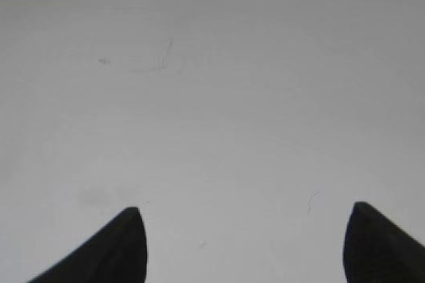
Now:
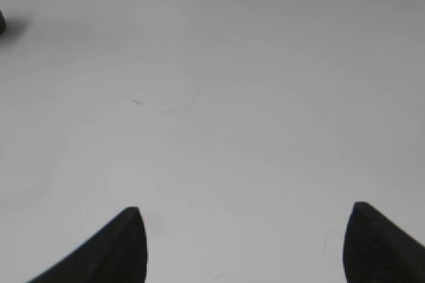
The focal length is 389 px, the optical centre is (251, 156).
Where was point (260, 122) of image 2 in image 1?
[238, 80]
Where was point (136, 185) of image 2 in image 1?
[109, 155]
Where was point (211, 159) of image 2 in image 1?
[188, 124]
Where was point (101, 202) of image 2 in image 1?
[72, 175]
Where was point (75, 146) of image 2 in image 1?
[39, 115]
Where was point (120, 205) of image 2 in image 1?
[93, 178]
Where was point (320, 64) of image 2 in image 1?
[300, 13]
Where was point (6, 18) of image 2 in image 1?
out of view
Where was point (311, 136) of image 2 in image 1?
[293, 94]
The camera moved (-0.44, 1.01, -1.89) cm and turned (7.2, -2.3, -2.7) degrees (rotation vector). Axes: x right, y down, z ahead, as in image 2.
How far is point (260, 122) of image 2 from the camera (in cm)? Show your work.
Same point in image 1: (238, 80)
Lens distortion: small
Without the rotation = (238, 80) rotated by (-7.2, 2.3, 2.7) degrees = (256, 130)
Disparity in y = 130 − 122 = 8 px, too small to triangulate
Estimated depth ≈ 42.9 cm
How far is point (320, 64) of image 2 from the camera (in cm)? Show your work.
Same point in image 1: (300, 13)
Lens distortion: small
Without the rotation = (300, 13) rotated by (-7.2, 2.3, 2.7) degrees = (319, 68)
Disparity in y = 68 − 64 = 4 px, too small to triangulate
Estimated depth ≈ 49.5 cm
